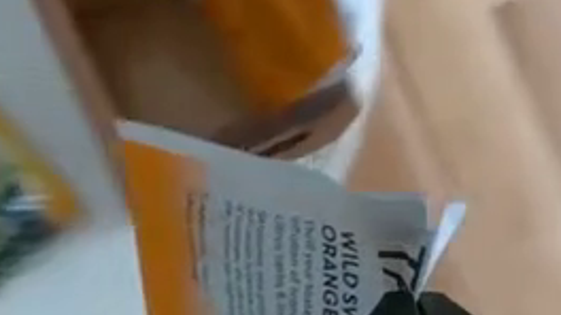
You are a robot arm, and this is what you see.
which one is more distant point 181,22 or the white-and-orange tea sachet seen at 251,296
point 181,22
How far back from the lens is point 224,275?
14 centimeters
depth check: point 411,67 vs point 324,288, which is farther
point 411,67
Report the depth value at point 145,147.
15 centimeters
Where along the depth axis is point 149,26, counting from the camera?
26 centimeters
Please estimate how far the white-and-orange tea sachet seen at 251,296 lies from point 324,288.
2 centimeters
